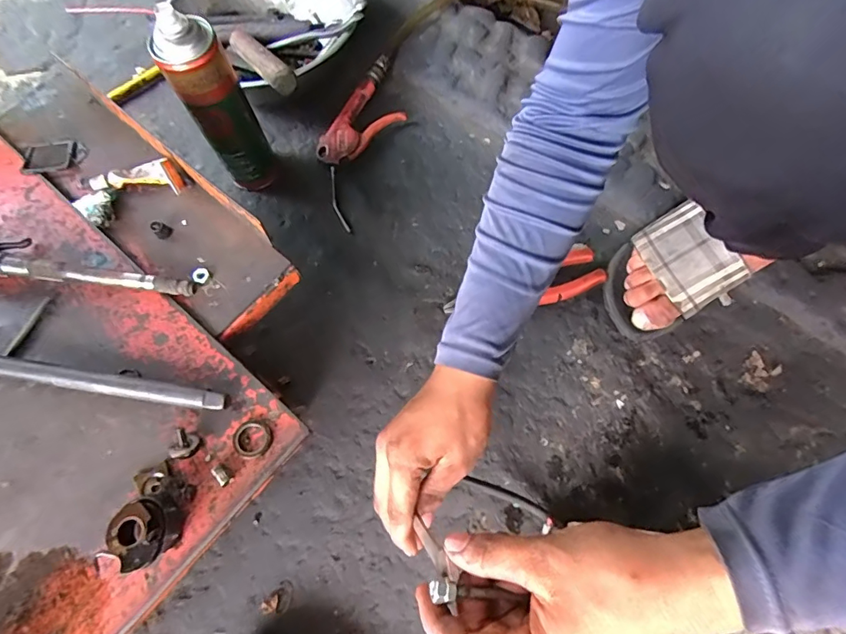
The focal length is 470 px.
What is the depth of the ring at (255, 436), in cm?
34.1
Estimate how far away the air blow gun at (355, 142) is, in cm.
62.9
